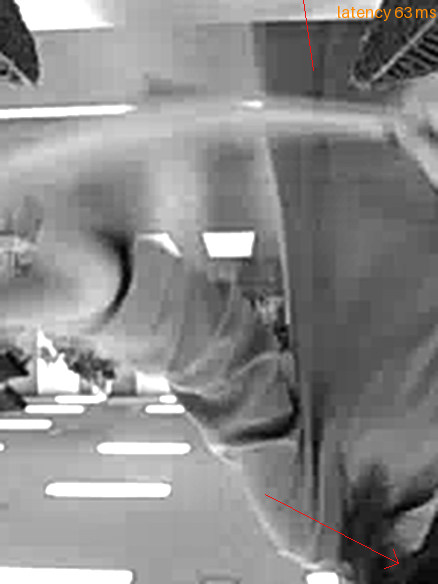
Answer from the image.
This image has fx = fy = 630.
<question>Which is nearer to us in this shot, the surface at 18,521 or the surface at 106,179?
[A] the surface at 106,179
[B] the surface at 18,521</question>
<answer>A</answer>
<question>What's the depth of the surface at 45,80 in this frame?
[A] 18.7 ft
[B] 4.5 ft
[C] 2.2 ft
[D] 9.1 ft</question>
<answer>D</answer>
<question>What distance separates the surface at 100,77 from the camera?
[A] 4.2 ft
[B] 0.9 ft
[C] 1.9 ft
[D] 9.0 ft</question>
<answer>D</answer>
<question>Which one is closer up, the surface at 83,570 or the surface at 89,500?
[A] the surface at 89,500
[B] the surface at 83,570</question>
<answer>B</answer>
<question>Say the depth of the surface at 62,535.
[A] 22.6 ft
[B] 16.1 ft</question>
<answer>B</answer>
